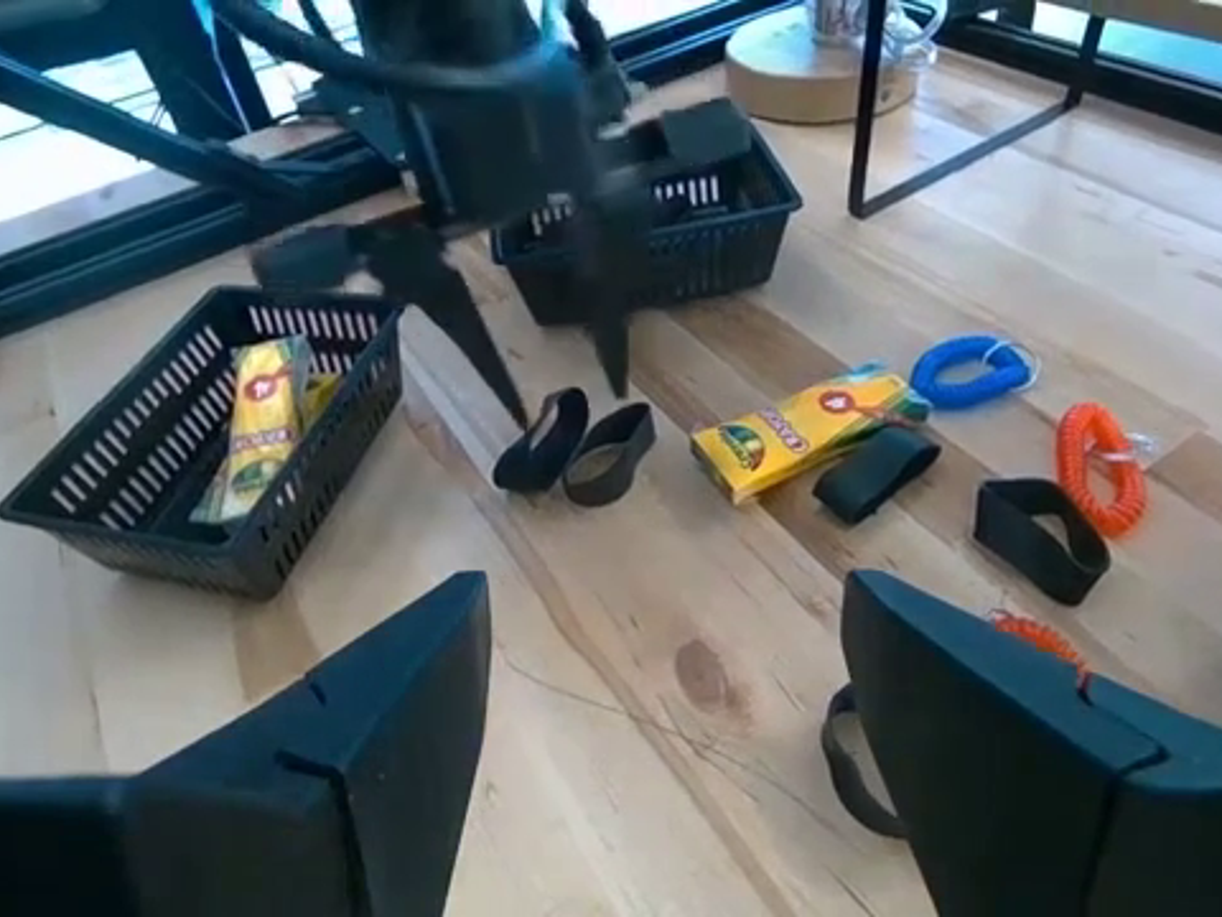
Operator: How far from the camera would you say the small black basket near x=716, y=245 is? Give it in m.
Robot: About 0.417 m.
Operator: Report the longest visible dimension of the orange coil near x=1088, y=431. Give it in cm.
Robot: I make the orange coil near x=1088, y=431 about 5.3 cm.
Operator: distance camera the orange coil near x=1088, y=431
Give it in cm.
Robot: Its depth is about 34.2 cm.
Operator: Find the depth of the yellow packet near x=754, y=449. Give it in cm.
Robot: 34.4 cm.
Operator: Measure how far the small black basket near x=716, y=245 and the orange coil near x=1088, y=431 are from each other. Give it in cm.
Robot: Around 19.0 cm, point to point.
